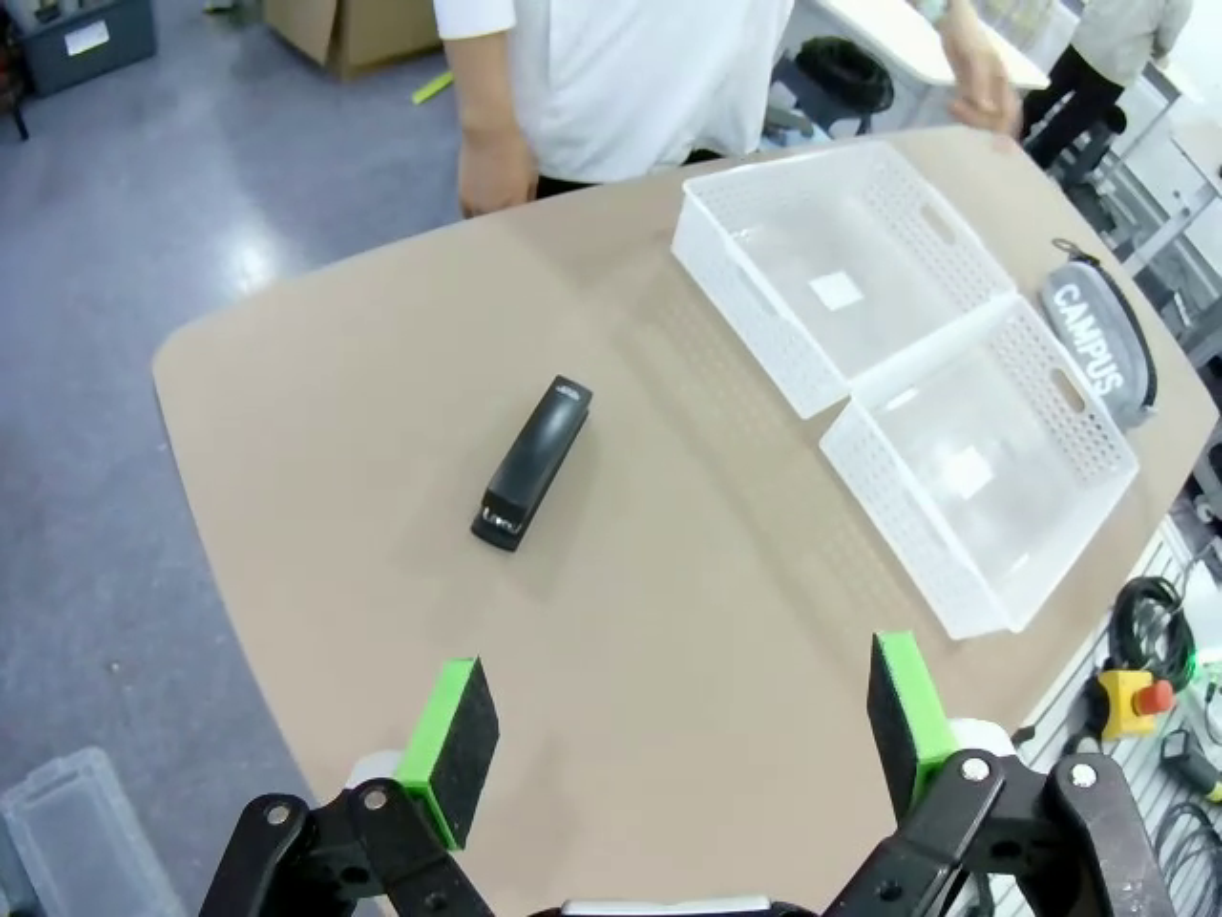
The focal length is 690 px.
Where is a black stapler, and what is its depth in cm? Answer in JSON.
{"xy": [520, 486], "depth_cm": 40.4}
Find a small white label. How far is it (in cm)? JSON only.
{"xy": [90, 37], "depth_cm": 154.8}
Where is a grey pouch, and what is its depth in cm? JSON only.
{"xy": [1093, 319], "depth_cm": 66.4}
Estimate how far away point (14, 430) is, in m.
1.180
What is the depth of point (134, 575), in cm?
114.0
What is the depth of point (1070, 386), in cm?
58.6
